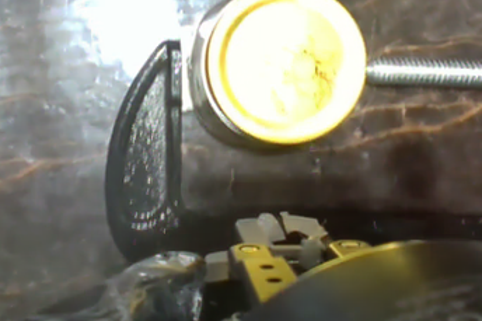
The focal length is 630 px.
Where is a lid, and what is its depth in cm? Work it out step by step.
Pixel: (287, 53)
Edges: (206, 63), (365, 63)
Apparent size = 365 - 206 = 159 px
Physical size ≈ 6.9 cm
Depth = focal length × physical size / apparent size = 630 × 6.9 / 159 = 27.3 cm
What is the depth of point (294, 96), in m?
0.278
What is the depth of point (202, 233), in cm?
36.3
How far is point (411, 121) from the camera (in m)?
0.369
